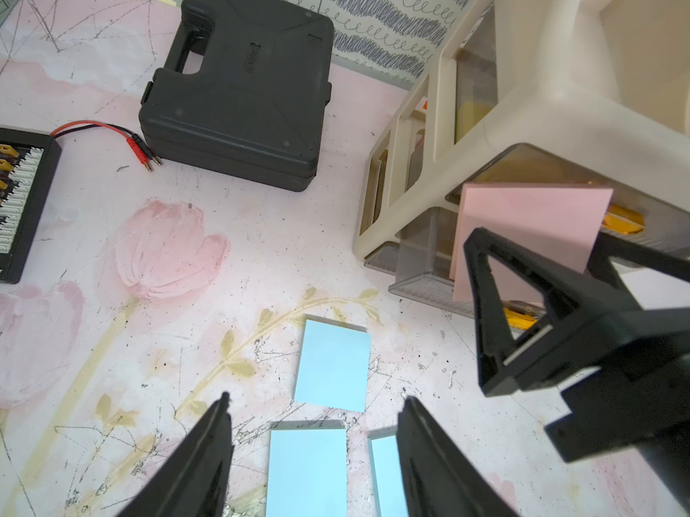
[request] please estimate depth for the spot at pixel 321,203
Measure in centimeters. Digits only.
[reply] 37.5
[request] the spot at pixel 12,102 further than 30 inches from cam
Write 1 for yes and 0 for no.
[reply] 0
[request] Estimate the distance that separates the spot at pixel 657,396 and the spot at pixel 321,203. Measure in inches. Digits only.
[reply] 12.5
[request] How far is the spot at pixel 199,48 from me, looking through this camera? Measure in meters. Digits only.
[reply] 0.353
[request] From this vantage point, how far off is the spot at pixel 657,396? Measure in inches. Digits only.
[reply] 4.3
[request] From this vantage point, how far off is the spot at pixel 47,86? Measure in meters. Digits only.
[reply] 0.293
